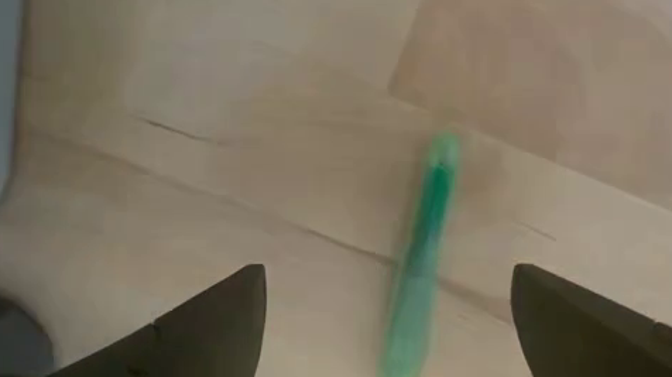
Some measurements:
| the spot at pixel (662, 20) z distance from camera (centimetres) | 12.1 |
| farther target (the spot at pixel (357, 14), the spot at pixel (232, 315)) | spot at pixel (357, 14) |
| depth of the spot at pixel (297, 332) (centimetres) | 15.3 |
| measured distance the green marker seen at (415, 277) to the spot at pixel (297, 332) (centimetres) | 4.5 |
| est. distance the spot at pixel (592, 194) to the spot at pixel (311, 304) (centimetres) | 9.4 |
